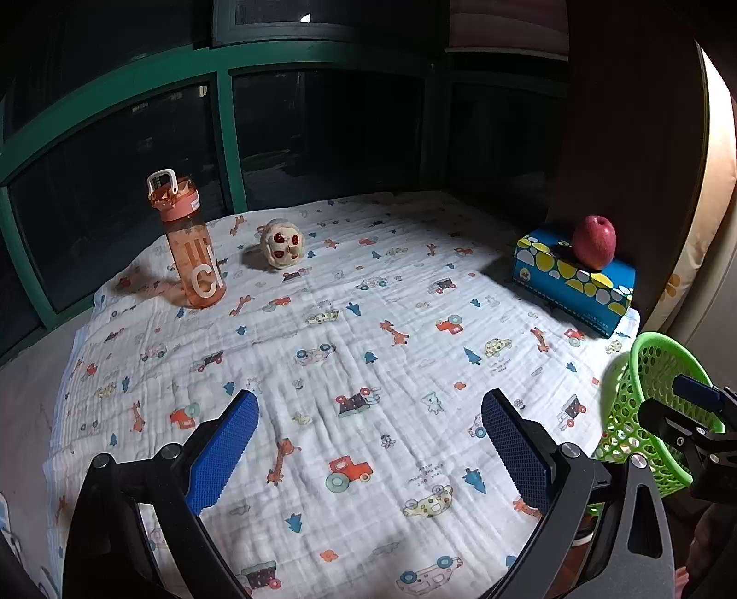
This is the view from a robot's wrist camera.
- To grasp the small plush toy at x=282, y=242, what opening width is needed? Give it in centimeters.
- 7.7 cm
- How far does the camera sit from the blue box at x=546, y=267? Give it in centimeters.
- 39.4 cm
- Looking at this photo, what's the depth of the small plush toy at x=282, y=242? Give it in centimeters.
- 46.8 cm
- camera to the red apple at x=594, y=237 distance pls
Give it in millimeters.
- 315 mm
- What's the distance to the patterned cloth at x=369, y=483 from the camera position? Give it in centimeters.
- 22.8 cm
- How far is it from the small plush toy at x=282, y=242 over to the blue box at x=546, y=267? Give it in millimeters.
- 450 mm
